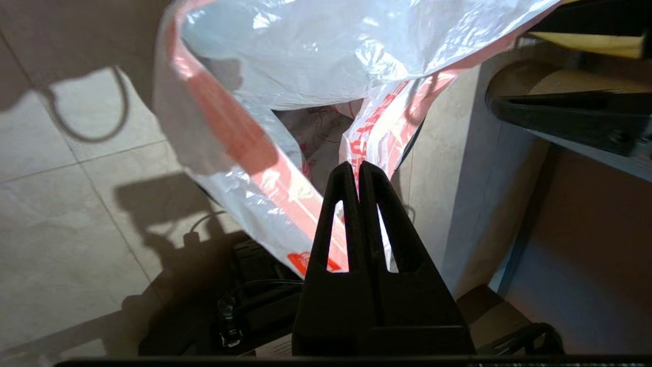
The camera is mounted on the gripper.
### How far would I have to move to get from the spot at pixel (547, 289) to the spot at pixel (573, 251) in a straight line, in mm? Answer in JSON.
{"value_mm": 203}

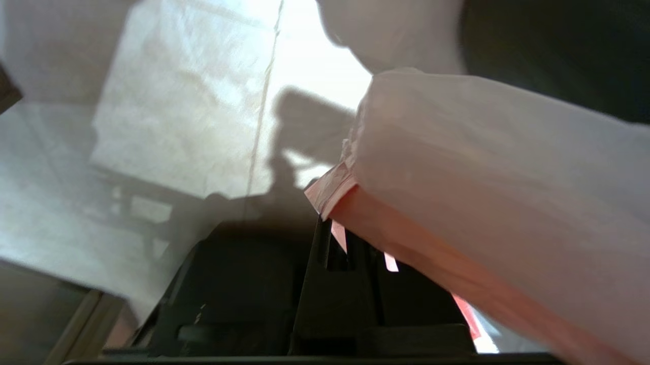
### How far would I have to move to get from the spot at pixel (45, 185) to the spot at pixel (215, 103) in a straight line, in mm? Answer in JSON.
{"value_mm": 392}

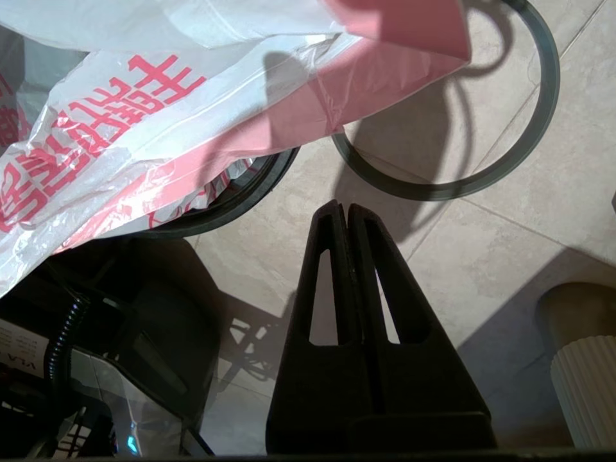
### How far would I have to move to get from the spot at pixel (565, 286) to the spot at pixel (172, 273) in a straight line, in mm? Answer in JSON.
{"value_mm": 629}

